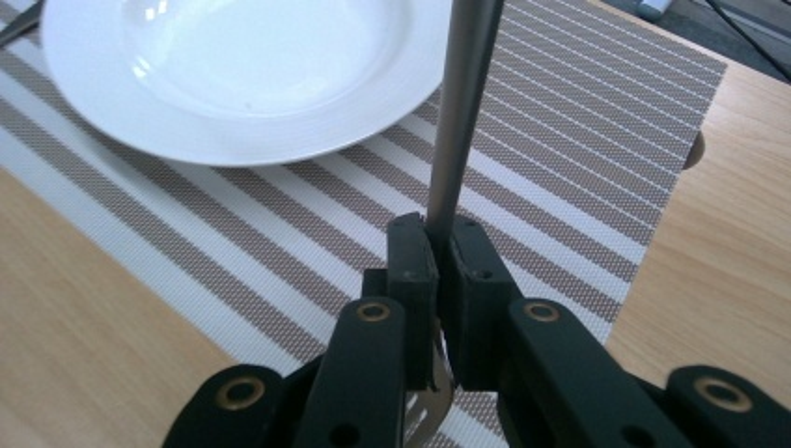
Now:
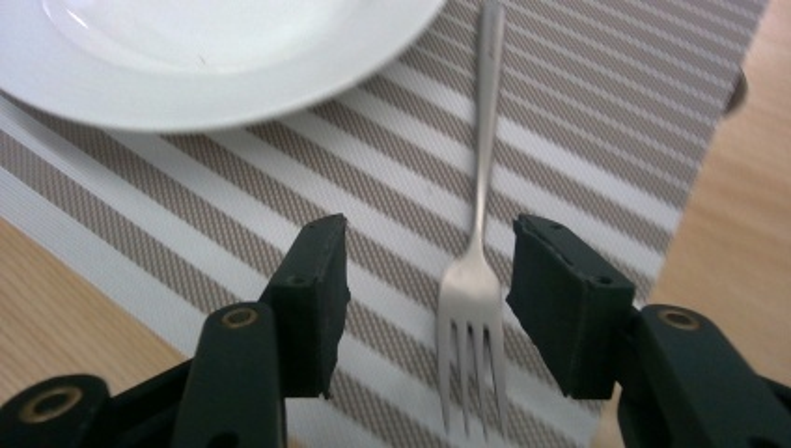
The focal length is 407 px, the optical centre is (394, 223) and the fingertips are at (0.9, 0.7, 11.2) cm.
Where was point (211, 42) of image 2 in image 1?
[257, 92]
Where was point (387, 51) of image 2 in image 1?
[405, 107]
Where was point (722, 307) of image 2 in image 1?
[678, 328]
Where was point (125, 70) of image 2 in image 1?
[190, 114]
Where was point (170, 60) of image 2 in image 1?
[223, 106]
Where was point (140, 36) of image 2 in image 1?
[199, 85]
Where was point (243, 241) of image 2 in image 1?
[275, 256]
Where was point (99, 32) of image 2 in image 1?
[170, 82]
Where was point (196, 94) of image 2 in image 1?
[249, 137]
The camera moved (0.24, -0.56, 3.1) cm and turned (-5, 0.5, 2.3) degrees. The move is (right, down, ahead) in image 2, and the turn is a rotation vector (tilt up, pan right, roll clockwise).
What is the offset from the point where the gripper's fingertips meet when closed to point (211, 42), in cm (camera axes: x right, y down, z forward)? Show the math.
In image 1: (257, 92)
Lens distortion: small
Without the rotation = (257, 92) rotated by (5, -0.5, -2.3) degrees = (242, 57)
Disparity in x = 242 - 211 = 31 px
Pixels from centre = 242 - 394 = -152 px
Depth = (focal length · move right - pixels from centre · move ahead) / disparity = (407 · 0.24 - (-152) · 3.1) / 31 = (97.68 - (-471.2)) / 31 = 568.88 / 31 = 18.4 cm
Right of the camera ≈ -8.4 cm
Down from the camera ≈ -8.3 cm
Offset = (right, down, depth) - fingertips = (-8.4, -8.3, 18.4) - (0.9, 0.7, 11.2) = (-9.3, -9.0, 7.2) cm
Between the fingers? no
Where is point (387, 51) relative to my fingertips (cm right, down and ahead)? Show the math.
In image 1: (405, 107)
Lens distortion: small, but there's too little parallax to triangulate reliably
Depth ≈ 14.6 cm
Right of the camera = (x - centre x) · depth / focal length = (387 - 394) · 14.6 / 407 = -0.3 cm
Down from the camera = (y - centre y) · depth / focal length = (51 - 223) · 14.6 / 407 = -6.2 cm
Offset = (right, down, depth) - fingertips = (-0.3, -6.2, 14.6) - (0.9, 0.7, 11.2) = (-1.2, -6.9, 3.4) cm
Between the fingers? no
